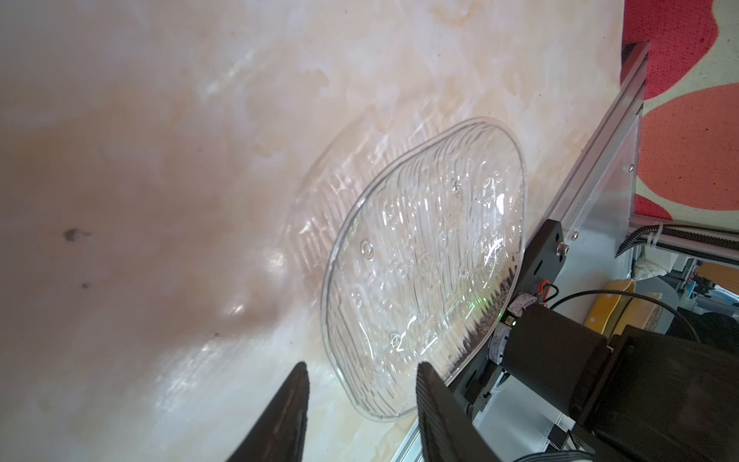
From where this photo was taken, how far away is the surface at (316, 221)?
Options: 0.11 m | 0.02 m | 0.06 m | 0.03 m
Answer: 0.11 m
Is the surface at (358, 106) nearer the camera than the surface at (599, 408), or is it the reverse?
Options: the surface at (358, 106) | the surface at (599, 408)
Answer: the surface at (358, 106)
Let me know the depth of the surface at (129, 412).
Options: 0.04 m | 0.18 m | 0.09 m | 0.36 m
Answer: 0.09 m
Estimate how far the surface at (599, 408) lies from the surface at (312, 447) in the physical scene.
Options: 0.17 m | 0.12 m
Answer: 0.17 m
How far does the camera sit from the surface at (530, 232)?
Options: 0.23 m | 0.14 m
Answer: 0.23 m
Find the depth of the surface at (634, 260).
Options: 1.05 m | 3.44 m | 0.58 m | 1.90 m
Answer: 0.58 m
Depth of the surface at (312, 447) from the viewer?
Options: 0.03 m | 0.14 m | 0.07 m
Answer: 0.14 m
